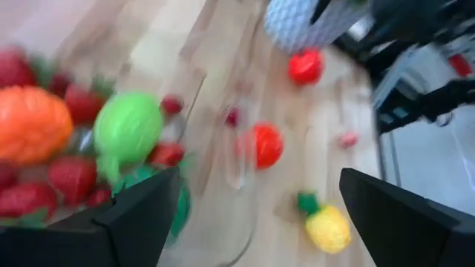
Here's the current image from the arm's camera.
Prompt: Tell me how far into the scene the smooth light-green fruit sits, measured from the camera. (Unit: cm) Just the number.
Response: 18.9

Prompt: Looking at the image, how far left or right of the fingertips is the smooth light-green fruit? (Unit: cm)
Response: 9.7 left

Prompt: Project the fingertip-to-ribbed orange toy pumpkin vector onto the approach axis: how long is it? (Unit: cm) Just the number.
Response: 4.3

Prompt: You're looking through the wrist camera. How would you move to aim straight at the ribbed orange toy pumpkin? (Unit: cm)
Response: 13.5 left; 1.6 up

